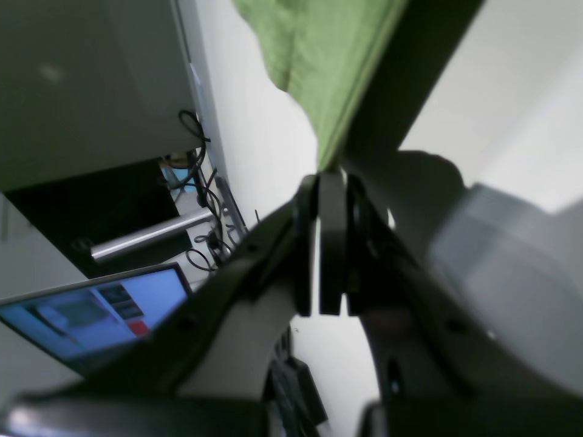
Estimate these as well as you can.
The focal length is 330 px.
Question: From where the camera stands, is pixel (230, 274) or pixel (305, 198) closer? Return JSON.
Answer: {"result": "pixel (230, 274)"}

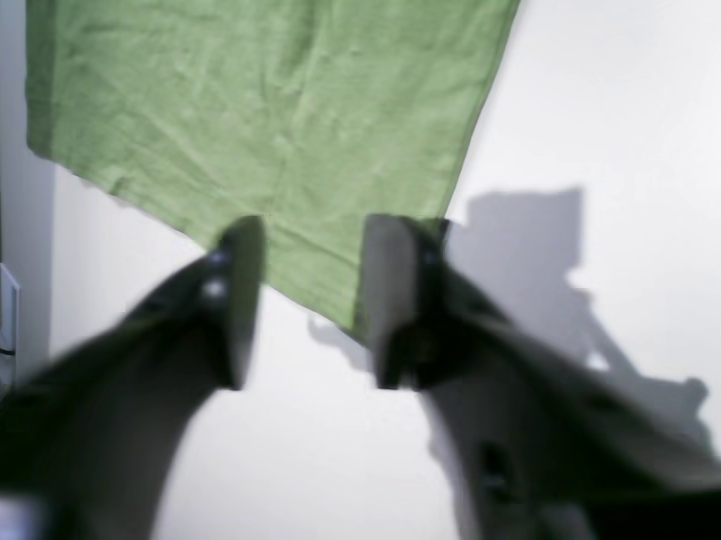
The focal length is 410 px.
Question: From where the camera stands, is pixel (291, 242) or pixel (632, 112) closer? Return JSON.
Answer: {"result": "pixel (632, 112)"}

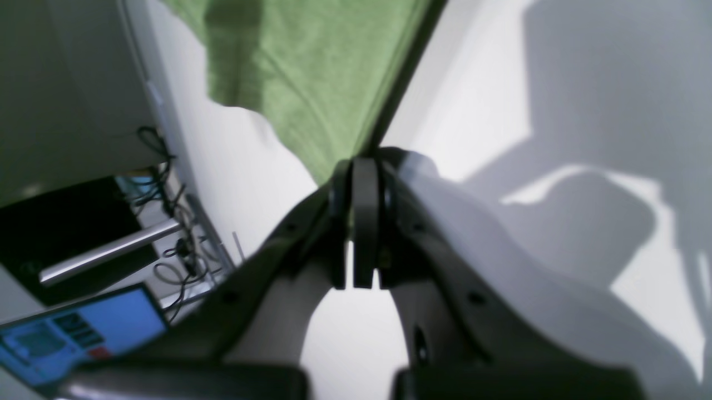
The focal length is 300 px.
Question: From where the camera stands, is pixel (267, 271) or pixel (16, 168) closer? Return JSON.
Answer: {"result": "pixel (267, 271)"}

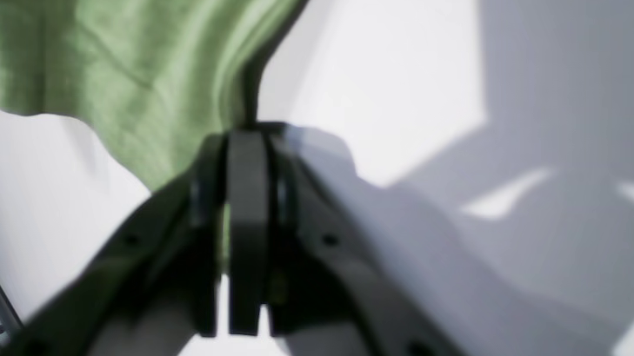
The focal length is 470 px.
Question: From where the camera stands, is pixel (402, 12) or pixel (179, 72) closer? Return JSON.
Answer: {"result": "pixel (402, 12)"}

